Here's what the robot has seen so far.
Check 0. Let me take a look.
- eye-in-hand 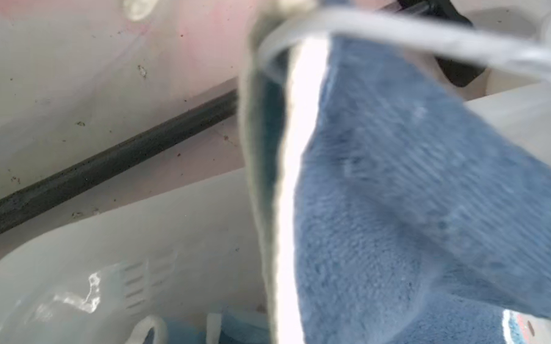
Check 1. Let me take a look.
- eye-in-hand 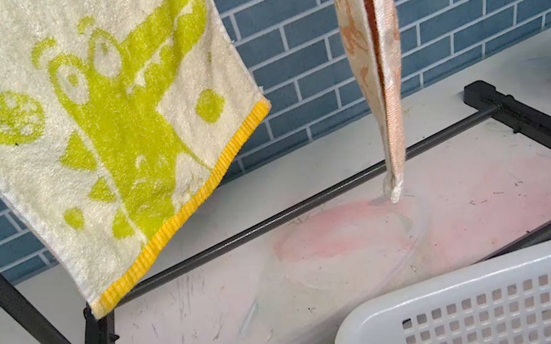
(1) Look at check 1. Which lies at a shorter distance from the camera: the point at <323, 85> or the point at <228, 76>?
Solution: It's the point at <228, 76>.
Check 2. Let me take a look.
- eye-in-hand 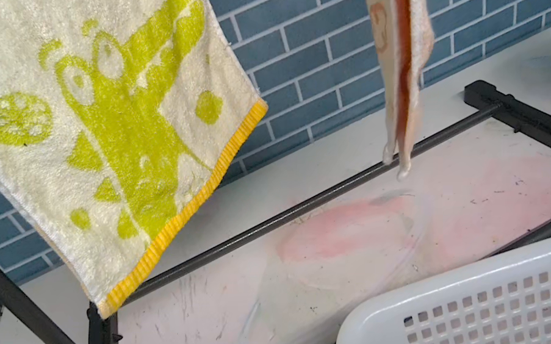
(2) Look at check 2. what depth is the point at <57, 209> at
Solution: Somewhere near 252 millimetres.
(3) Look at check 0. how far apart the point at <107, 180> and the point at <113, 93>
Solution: ~47 millimetres
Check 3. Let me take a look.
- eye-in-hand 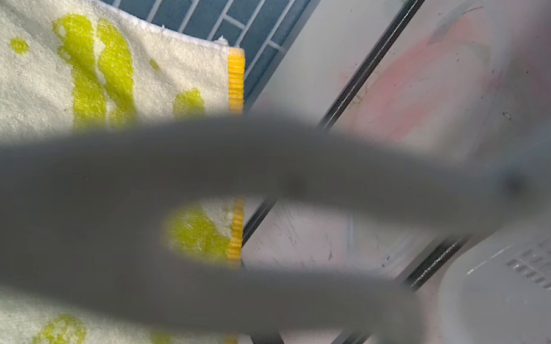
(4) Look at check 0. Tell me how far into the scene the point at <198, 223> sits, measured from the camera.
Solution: Maybe 127 millimetres.
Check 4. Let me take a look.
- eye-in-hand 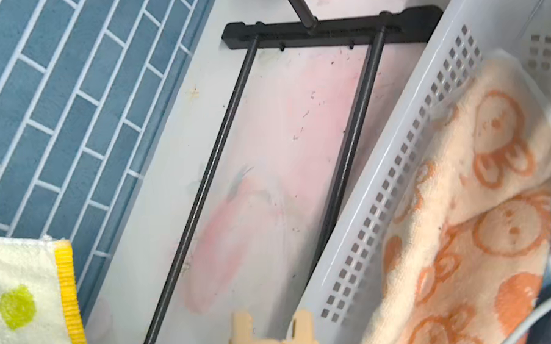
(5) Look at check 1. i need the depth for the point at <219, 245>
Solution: It's 506 millimetres away.
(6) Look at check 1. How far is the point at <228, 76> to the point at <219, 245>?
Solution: Roughly 206 millimetres.
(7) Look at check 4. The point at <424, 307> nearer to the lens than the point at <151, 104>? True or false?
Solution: true
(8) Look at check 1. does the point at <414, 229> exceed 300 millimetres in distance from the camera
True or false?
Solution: true
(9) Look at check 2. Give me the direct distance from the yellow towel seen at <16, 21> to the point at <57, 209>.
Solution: Roughly 104 millimetres.
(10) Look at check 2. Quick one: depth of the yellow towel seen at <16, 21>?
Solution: It's 220 millimetres away.
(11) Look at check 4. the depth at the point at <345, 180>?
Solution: It's about 434 millimetres away.
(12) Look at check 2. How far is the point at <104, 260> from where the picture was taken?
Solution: Looks like 278 millimetres.
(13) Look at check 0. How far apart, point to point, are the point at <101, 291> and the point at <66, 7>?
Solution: 175 millimetres or so.
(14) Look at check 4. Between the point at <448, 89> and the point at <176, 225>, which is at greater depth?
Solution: I'd go with the point at <176, 225>.
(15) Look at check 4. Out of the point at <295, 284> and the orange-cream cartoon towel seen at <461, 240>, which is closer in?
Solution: It's the orange-cream cartoon towel seen at <461, 240>.
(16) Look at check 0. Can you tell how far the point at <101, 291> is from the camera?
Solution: Around 124 millimetres.
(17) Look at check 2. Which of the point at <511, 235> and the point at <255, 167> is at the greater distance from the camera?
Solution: The point at <255, 167> is deeper.
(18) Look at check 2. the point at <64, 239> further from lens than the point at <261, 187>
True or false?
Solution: false
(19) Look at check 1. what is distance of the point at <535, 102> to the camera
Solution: 542 millimetres or so.
